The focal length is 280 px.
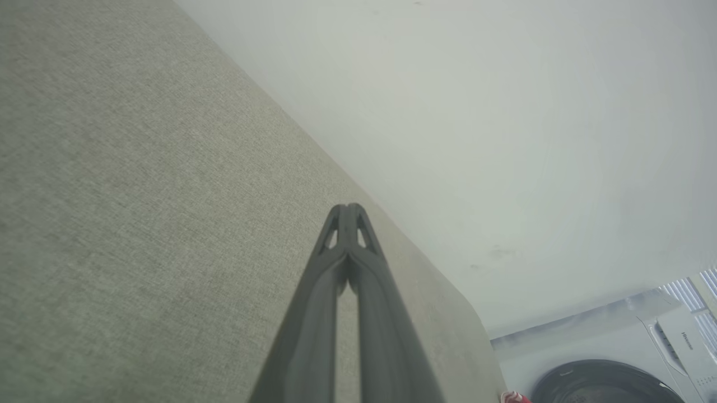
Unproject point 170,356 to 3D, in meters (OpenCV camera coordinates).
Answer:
(-0.098, 0.087, 0.138)

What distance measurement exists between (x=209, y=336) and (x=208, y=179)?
11.4cm

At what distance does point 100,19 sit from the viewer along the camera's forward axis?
0.211 m

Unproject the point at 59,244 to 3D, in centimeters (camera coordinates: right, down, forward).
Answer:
(-14.4, 2.6, 12.5)

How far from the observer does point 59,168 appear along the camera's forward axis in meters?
0.139

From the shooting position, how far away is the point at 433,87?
1.851 feet

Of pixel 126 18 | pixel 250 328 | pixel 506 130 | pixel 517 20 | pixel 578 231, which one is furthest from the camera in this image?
pixel 578 231

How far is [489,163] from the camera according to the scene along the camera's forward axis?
664mm

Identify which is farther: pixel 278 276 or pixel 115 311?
pixel 278 276

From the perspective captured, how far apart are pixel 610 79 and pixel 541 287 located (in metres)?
0.721

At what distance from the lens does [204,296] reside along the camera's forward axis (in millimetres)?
166

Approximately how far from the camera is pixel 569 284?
3.080 feet

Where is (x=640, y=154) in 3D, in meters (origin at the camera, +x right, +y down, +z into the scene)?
(0.696, -0.090, 0.641)

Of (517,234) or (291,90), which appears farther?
(517,234)

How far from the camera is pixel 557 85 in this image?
555mm

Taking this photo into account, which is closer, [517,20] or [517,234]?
[517,20]

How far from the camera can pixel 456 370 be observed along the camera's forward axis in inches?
14.62

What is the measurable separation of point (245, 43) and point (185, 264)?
506mm

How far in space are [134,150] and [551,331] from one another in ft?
4.635

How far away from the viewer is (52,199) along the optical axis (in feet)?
0.429

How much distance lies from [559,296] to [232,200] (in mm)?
1202

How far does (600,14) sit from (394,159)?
47.7 cm

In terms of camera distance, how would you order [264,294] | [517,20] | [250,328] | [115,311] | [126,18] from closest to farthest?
[115,311] < [250,328] < [264,294] < [126,18] < [517,20]
